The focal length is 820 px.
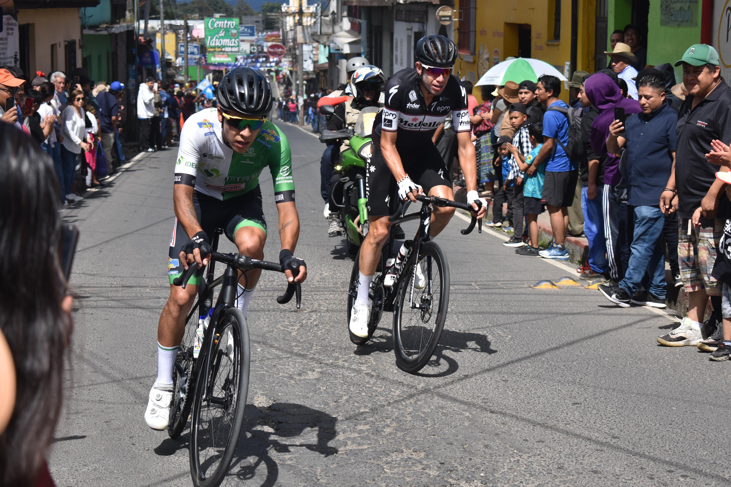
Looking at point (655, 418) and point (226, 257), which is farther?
point (655, 418)

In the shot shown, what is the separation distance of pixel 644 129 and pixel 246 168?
12.1 ft

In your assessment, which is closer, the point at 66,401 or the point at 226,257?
the point at 66,401

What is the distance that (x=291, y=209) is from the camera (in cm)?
416

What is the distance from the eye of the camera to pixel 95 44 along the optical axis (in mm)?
31766

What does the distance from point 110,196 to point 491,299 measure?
9.44 m

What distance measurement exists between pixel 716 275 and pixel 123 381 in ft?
12.8

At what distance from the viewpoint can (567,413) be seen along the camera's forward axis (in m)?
4.55

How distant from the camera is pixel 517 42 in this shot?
2097cm

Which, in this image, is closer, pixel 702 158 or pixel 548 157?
pixel 702 158

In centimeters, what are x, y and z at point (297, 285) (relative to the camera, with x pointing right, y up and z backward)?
(-29, -18, -352)

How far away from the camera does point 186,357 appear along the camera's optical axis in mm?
4141

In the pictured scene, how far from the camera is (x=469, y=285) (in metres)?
7.80

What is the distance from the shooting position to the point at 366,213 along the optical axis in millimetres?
8422

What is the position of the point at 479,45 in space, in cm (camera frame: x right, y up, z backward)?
(322, 562, -2327)

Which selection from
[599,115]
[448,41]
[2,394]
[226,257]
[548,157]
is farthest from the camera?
[548,157]

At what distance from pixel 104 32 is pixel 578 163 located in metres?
25.2

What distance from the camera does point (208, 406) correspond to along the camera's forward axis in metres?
3.62

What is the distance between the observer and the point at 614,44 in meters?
12.5

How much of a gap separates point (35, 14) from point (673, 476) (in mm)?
20788

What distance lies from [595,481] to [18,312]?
295cm

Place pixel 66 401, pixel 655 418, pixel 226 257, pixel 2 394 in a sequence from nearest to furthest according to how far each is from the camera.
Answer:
pixel 2 394, pixel 66 401, pixel 226 257, pixel 655 418

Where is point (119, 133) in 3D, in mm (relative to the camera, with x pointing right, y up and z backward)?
(-7816, 3498, -26094)
